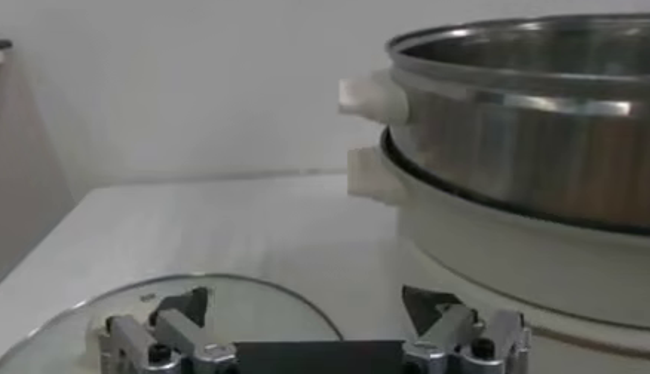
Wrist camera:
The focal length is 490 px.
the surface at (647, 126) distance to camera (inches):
8.6
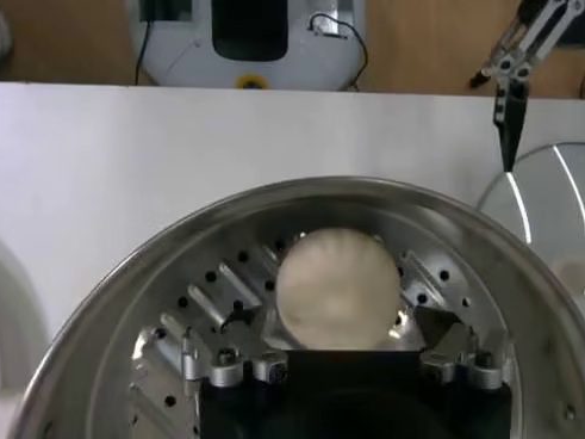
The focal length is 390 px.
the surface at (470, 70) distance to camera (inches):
47.8
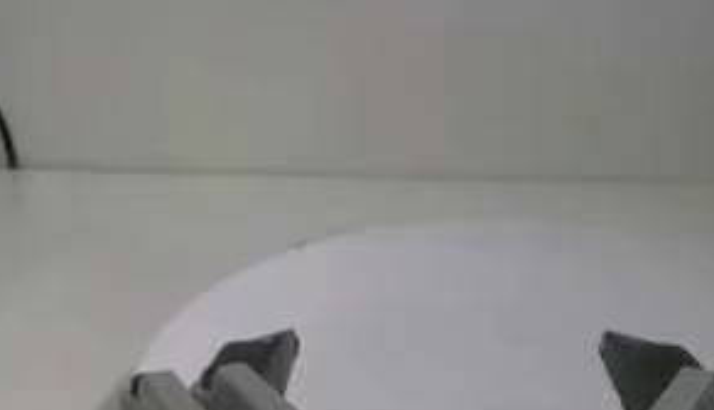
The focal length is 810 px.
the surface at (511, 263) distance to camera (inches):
18.2
